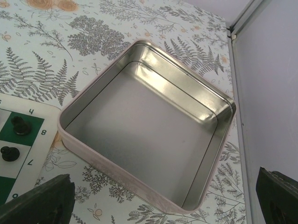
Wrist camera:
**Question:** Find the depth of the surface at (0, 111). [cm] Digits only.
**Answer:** 25.4

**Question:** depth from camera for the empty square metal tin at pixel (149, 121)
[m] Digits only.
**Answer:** 0.304

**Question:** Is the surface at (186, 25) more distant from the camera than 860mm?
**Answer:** No

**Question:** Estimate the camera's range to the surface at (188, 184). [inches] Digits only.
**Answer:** 10.9

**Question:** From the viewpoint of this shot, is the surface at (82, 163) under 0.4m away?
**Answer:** Yes

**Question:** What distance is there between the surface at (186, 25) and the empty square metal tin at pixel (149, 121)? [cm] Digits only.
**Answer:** 25.3

